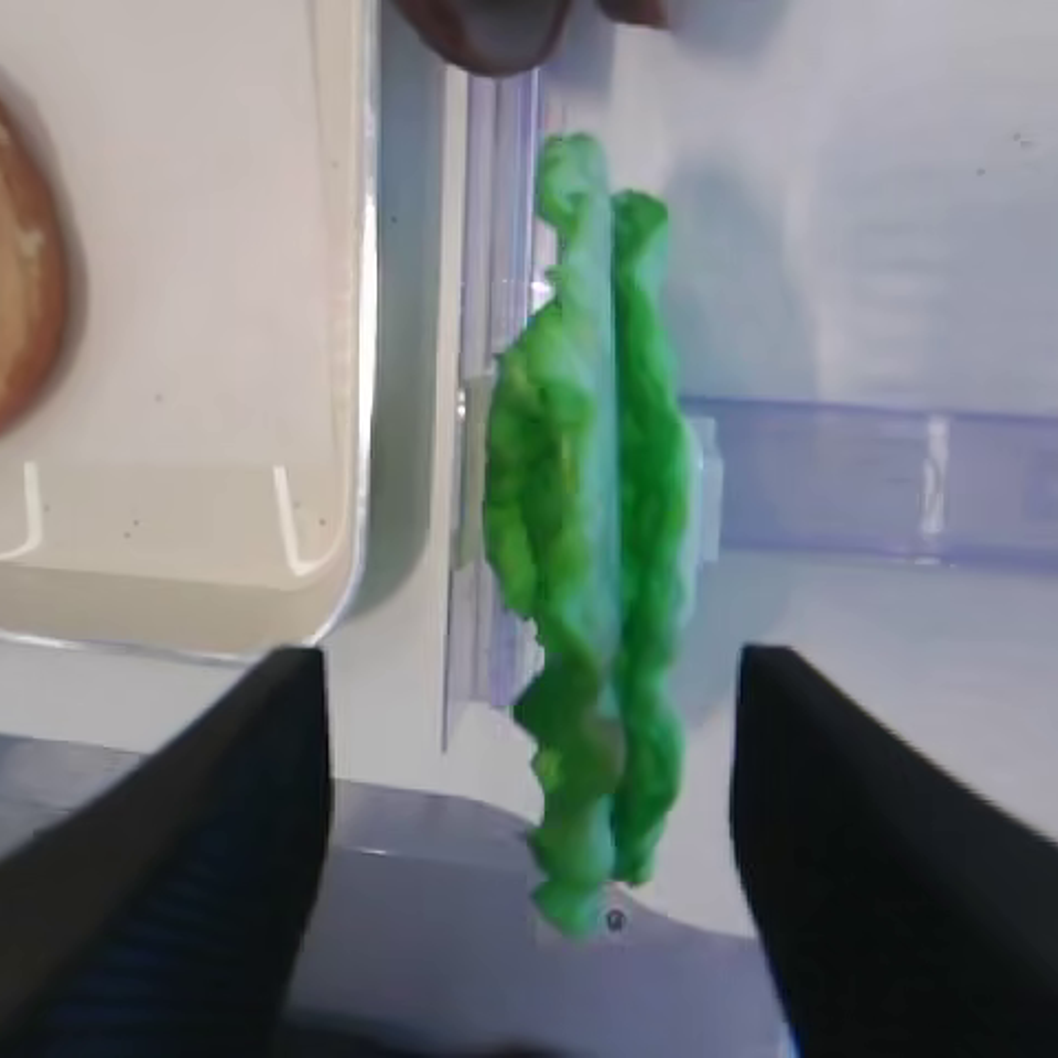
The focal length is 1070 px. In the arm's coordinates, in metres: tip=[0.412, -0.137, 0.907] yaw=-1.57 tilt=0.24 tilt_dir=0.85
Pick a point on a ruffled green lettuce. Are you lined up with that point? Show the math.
Ruffled green lettuce: pixel (594, 508)
Going straight down, the gripper lands at: (529, 715)
Gap right in the image ≈ 0.007 m
Gap up in the image ≈ 0.024 m
Image right, in the arm's axes = (cos(yaw), sin(yaw)) = (cos(-1.57), sin(-1.57)) = (0.001, -1.000)
Image up, in the arm's axes = (-sin(yaw), cos(yaw)) = (1.000, 0.001)
Move = gap right * image right + gap up * image up = 0.007 * (0.001, -1.000) + 0.024 * (1.000, 0.001) = (0.024, -0.007) m
New position = tip + move = (0.412, -0.137) + (0.024, -0.007) = (0.436, -0.144) m
Distance to move = sqrt(0.024^2 + (-0.007)^2) = 0.025 m
Lined up (within 0.02 m)? 0.025 >= 0.02, so no
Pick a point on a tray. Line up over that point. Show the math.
Tray: pixel (340, 331)
Going straight down, the gripper lands at: (529, 715)
Gap right in the image ≈ -0.067 m
Gap up in the image ≈ 0.033 m
Image right, in the arm's axes = (cos(yaw), sin(yaw)) = (cos(-1.57), sin(-1.57)) = (0.001, -1.000)
Image up, in the arm's axes = (-sin(yaw), cos(yaw)) = (1.000, 0.001)
Move = gap right * image right + gap up * image up = -0.067 * (0.001, -1.000) + 0.033 * (1.000, 0.001) = (0.033, 0.067) m
New position = tip + move = (0.412, -0.137) + (0.033, 0.067) = (0.445, -0.070) m
Distance to move = sqrt(0.033^2 + 0.067^2) = 0.075 m
Lined up already (within 0.02 m)? 0.075 >= 0.02, so no
